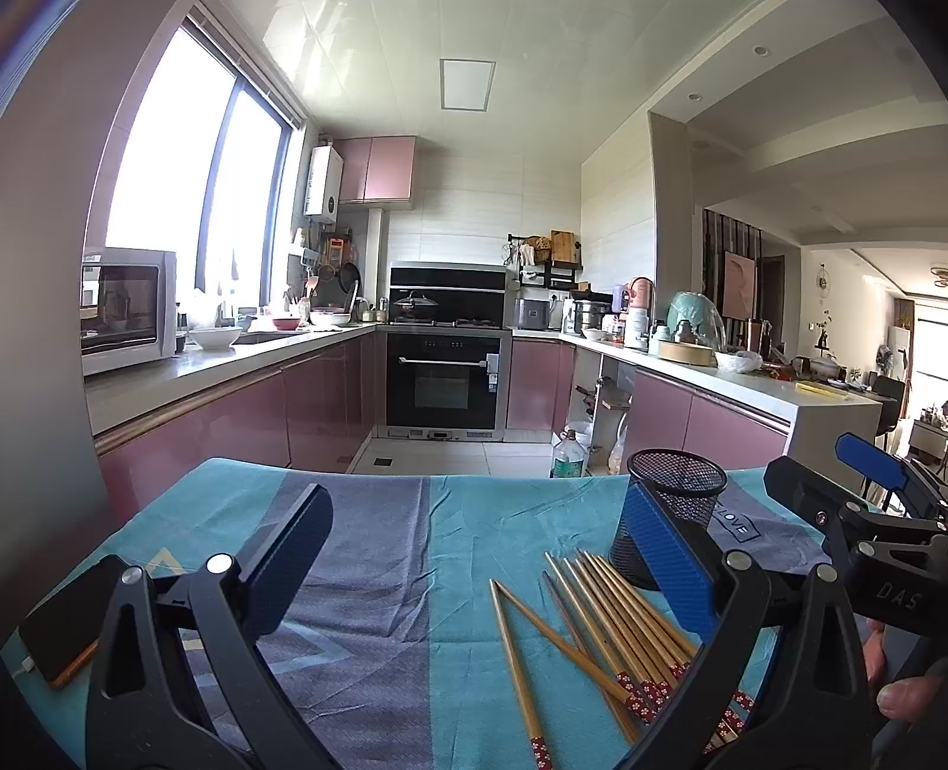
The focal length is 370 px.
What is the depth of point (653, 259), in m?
1.687
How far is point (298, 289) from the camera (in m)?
2.122
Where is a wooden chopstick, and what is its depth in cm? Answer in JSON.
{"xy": [521, 688], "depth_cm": 15.0}
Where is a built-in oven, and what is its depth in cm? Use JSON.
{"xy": [445, 378], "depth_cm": 239.9}
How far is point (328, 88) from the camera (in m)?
1.506
